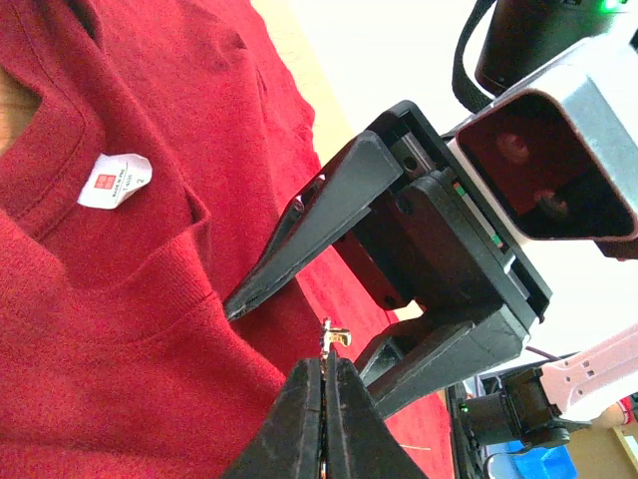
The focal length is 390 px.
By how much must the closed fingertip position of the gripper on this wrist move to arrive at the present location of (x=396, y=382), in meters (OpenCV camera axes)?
(0.025, 0.012, 0.034)

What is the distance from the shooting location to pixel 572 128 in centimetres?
8.4

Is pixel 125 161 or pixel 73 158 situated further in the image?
pixel 125 161

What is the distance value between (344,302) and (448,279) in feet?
0.645

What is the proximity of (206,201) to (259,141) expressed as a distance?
8.2cm

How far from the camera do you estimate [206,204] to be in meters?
0.220

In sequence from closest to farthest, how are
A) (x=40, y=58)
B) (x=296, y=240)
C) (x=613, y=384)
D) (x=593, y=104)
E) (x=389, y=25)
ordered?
1. (x=593, y=104)
2. (x=296, y=240)
3. (x=40, y=58)
4. (x=613, y=384)
5. (x=389, y=25)

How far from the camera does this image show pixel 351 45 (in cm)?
65.2

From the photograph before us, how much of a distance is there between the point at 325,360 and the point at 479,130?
0.255ft

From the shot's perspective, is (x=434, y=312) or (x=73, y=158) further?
(x=434, y=312)

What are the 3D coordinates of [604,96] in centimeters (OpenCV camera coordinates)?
(6.1, -3.1, 8.2)

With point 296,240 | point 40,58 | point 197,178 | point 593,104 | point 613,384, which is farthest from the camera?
point 613,384

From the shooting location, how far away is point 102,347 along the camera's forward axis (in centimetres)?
12.4

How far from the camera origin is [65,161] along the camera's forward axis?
0.141m

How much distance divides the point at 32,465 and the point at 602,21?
232 millimetres

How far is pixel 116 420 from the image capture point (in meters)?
0.118

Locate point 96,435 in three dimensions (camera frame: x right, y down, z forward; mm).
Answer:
(-64, 57, 112)

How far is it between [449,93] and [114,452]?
2.255 ft

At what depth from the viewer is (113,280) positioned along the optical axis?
0.143m

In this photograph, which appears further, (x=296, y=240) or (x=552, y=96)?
(x=296, y=240)

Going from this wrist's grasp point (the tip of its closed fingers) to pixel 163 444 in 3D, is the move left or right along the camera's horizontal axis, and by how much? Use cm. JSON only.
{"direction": "left", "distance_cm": 5.2}

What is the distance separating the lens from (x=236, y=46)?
335 millimetres

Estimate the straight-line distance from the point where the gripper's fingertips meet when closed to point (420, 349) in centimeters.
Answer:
5.7

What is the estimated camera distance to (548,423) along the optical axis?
47.0 cm

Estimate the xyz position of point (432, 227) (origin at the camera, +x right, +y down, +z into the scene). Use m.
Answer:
(0.043, -0.005, 0.145)

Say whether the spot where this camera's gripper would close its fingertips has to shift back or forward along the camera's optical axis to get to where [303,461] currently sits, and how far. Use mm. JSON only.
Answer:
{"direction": "back", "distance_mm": 40}

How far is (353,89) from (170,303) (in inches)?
24.51
